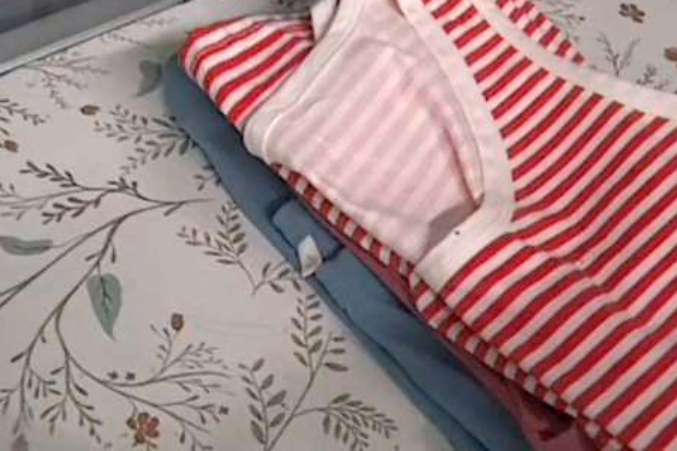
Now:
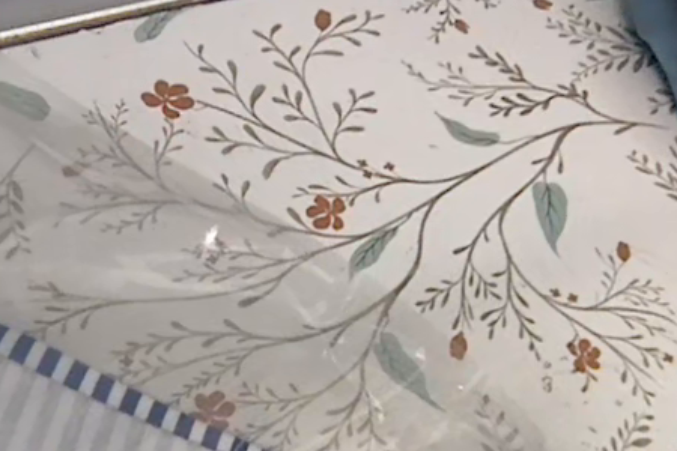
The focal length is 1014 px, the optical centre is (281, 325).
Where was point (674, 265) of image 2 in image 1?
[225, 323]
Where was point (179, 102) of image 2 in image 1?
out of view
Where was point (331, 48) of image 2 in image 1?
out of view
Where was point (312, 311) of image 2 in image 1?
out of view
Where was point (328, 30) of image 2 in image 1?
out of view
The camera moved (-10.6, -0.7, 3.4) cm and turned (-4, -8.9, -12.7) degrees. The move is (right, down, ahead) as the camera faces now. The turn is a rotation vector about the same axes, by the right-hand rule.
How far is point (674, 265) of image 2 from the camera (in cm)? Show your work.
Match in image 1: (225, 323)
Lens distortion: small
With the camera's turn undone = (225, 323) rotated by (4, 8.9, 12.7) degrees = (391, 258)
Disparity in x = 391 - 674 = -283 px
Pixels from centre = 391 - 281 = 110 px
Depth = (focal length * move right - pixels from centre * move ahead) / disparity = (1014 * (-10.6) - 110 * 3.4) / (-283) = (-10748.4 - 374) / (-283) = -11122.4 / (-283) = 39.3 cm
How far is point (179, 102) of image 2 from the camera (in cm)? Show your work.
Match in image 1: out of view, so can't triangulate
Depth ≈ 39.0 cm
